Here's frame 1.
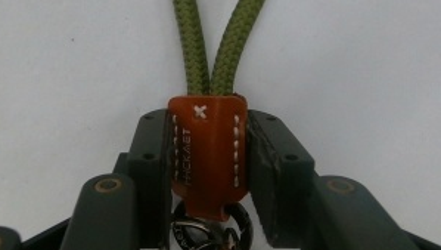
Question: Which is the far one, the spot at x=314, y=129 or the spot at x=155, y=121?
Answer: The spot at x=314, y=129

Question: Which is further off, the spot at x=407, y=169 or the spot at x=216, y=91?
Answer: The spot at x=407, y=169

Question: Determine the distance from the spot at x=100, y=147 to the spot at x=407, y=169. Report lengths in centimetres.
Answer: 11.1 centimeters

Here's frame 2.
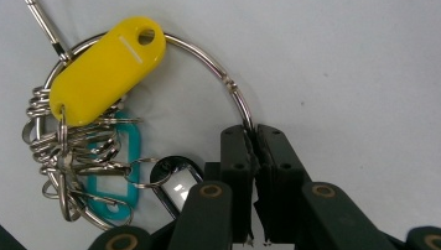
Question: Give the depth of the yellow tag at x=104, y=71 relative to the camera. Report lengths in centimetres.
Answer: 9.3 centimeters

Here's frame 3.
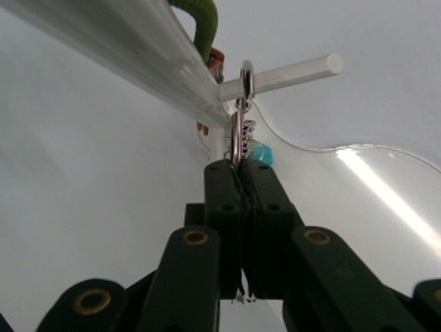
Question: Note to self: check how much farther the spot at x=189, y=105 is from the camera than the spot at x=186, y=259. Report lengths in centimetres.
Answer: 4.0 centimeters

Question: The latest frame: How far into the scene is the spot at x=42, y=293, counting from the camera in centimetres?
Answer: 30.7 centimeters

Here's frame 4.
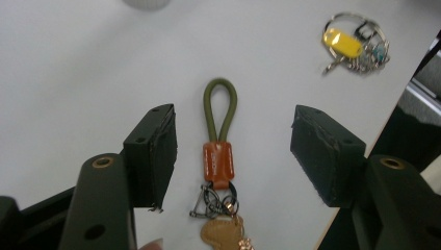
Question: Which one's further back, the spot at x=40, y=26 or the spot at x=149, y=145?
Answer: The spot at x=40, y=26

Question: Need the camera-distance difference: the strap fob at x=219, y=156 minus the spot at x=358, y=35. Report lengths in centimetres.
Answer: -9.4 centimeters

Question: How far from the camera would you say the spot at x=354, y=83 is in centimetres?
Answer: 26.2 centimeters

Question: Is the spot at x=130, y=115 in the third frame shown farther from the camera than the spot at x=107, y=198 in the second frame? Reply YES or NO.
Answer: YES

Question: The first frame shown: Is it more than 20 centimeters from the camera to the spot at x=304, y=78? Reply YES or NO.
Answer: NO

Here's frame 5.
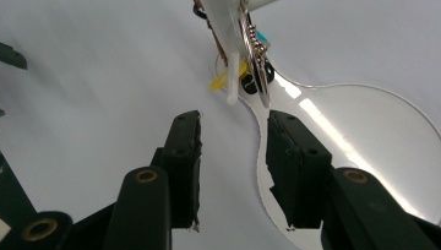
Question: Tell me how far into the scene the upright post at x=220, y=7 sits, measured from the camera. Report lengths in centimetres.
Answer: 13.1 centimeters

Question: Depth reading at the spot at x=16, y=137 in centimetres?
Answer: 32.9 centimeters

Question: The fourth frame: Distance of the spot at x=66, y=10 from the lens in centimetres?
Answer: 22.5 centimeters

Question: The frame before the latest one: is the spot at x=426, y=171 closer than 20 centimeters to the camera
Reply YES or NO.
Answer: NO

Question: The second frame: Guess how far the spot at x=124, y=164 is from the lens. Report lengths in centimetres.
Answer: 11.2 centimeters

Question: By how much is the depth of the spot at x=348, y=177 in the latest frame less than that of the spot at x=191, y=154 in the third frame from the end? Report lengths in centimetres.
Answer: 20.7 centimeters

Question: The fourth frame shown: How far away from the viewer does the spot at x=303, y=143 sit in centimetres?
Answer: 10.1 centimeters

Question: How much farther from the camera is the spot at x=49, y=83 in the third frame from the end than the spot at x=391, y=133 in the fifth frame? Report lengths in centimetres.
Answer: 4.4 centimeters

